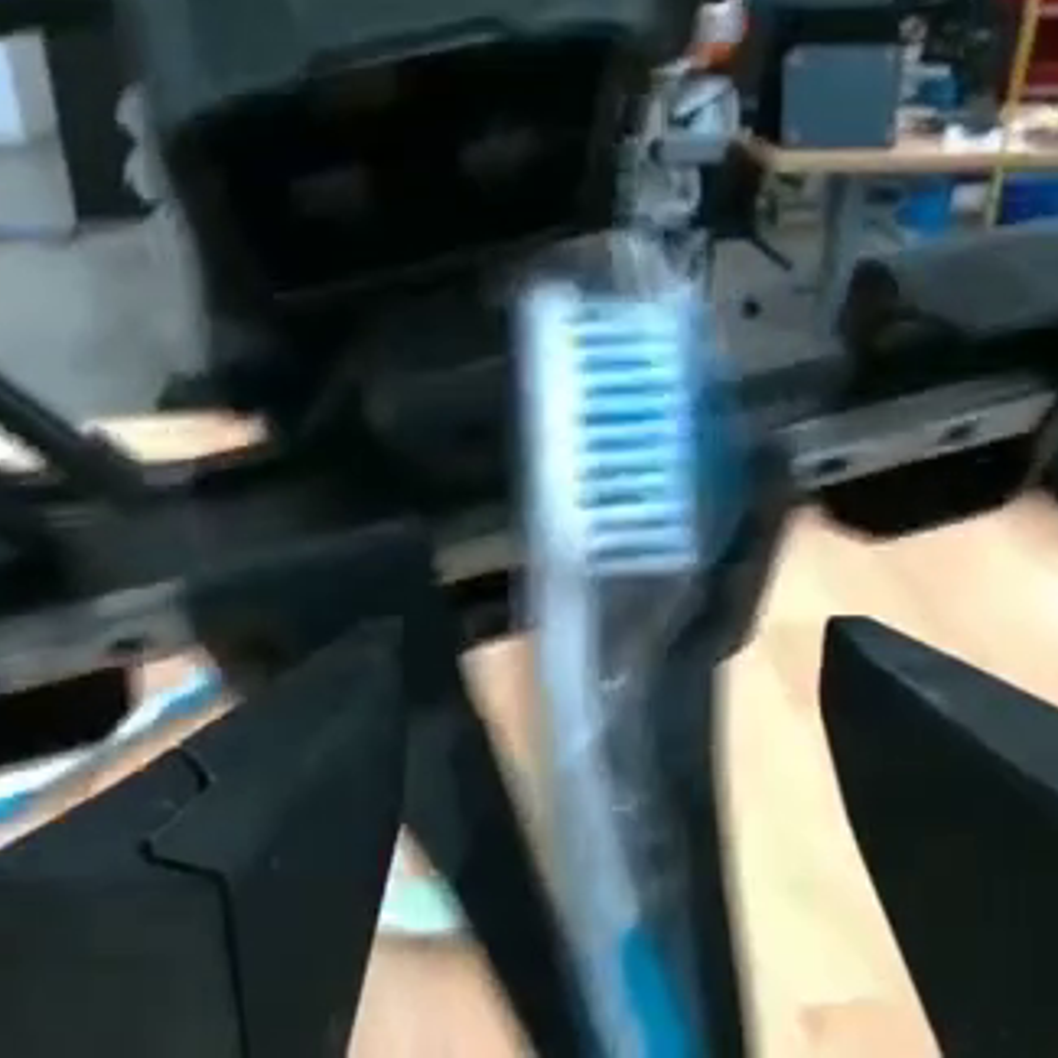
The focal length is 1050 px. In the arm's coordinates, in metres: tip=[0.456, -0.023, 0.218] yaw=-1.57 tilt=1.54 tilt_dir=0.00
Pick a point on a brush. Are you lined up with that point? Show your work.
Brush: at (603, 444)
Spot straight below the gripper: (614, 654)
Offset right in the image ≈ -0.001 m
Offset up in the image ≈ 0.008 m
Image right, in the arm's axes = (cos(yaw), sin(yaw)) = (cos(-1.57), sin(-1.57)) = (0.001, -1.000)
Image up, in the arm's axes = (-sin(yaw), cos(yaw)) = (1.000, 0.001)
Move = offset right · image right + offset up · image up = -0.001 · (0.001, -1.000) + 0.008 · (1.000, 0.001) = (0.008, 0.001) m
Target = tip + move = (0.456, -0.023) + (0.008, 0.001) = (0.464, -0.022) m
Length of the move = √(0.008² + 0.001²) = 0.008 m
Lined up (within 0.02 m)? 0.008 < 0.02, so yes
